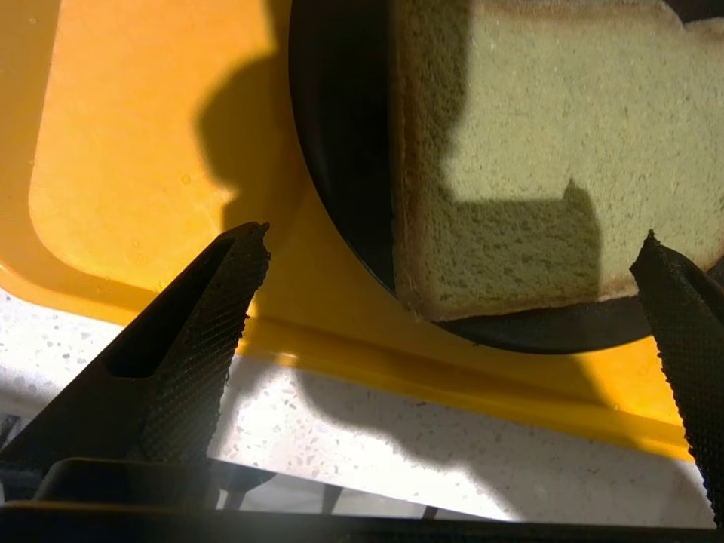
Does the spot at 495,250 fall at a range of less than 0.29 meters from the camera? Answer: yes
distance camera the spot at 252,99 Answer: 0.170 meters
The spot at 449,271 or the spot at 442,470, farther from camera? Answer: the spot at 442,470
